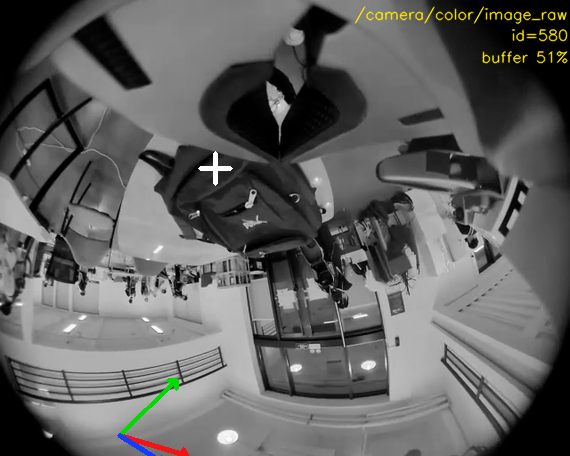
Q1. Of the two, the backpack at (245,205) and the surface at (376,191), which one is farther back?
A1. The surface at (376,191) lies farther out.

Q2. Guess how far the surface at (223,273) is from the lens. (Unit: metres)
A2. It's about 2.66m away.

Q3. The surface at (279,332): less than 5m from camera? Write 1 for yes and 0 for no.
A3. 1

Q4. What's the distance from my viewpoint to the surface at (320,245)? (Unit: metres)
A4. It's about 1.79m away.

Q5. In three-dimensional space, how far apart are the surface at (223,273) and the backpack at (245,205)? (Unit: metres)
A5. Roughly 2.80m.

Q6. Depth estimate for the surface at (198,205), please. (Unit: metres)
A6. That's 0.32m.

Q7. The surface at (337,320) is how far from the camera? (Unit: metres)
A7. The camera is 2.58m from the surface at (337,320).

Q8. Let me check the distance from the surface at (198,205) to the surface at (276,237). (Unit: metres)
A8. Straight line: 0.23m.

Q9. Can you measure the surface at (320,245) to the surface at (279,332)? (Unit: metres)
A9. It's about 2.92m.

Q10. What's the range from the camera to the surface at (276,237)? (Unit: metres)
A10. Estimated at 0.39m.

